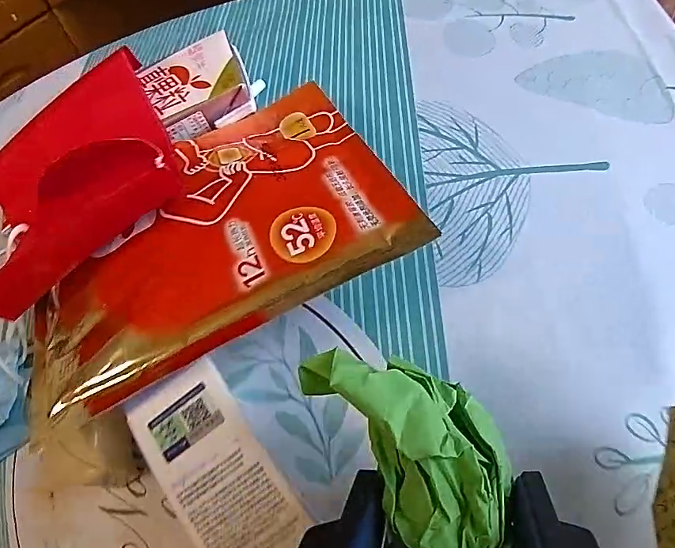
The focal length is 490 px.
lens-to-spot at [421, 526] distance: 9.0 cm.
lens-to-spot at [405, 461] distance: 9.7 cm.
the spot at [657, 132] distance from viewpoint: 19.7 cm.
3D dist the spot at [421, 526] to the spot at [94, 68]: 22.2 cm.
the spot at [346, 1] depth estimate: 27.3 cm.
